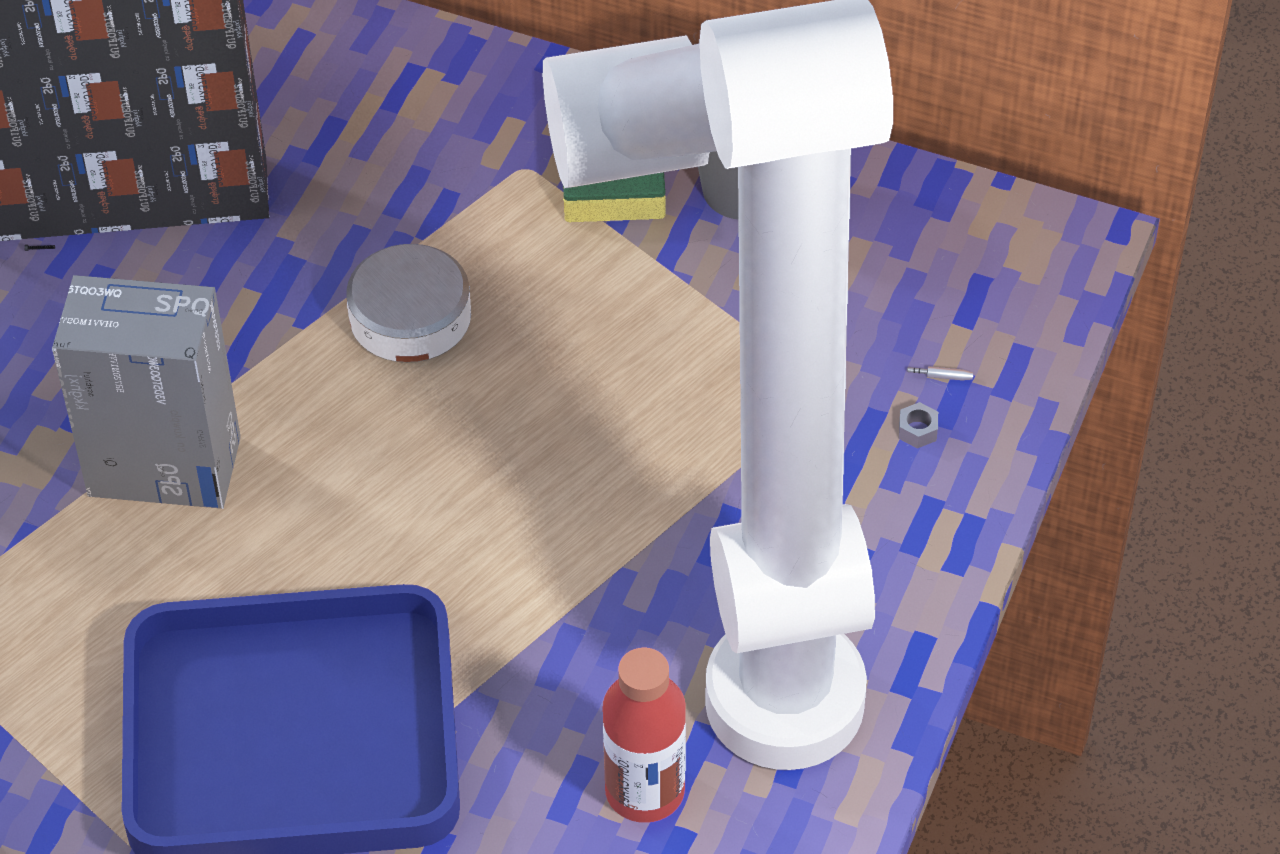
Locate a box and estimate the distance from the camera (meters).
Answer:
(148, 391), 2.047 meters

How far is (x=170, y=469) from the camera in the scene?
6.929 feet

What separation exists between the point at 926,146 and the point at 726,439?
0.366 meters

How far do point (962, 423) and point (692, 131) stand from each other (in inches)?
20.42

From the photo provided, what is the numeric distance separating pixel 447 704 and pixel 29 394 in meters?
0.403

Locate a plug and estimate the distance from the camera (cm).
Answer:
[943,373], 220.0 cm

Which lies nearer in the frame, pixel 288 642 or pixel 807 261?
pixel 807 261

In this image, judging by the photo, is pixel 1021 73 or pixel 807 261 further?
pixel 1021 73

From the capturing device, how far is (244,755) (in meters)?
2.021

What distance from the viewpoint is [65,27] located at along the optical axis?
6.980 feet

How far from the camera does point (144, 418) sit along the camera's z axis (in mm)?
2070

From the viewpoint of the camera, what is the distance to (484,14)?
250.2 cm

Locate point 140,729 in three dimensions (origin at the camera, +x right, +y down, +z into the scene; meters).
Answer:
(-0.317, 0.192, 2.033)

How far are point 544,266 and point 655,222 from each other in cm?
8.9

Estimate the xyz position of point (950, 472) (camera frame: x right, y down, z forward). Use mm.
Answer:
(209, 31, 2157)

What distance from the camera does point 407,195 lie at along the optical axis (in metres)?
2.312

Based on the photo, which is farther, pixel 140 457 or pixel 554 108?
pixel 140 457

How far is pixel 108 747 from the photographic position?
79.86 inches

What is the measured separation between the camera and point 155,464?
2109 millimetres
